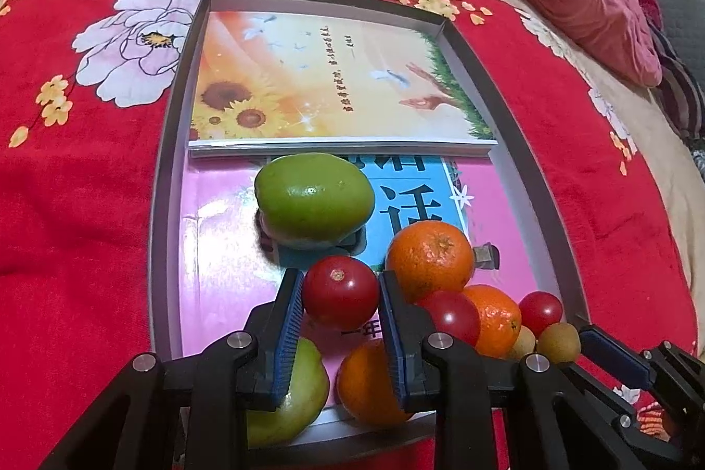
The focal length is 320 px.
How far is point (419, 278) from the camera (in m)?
0.13
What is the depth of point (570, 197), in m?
0.23
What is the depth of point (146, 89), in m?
0.17
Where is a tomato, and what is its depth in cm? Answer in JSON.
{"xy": [341, 292], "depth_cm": 10.7}
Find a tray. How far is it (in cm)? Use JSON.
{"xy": [517, 132], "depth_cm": 21.2}
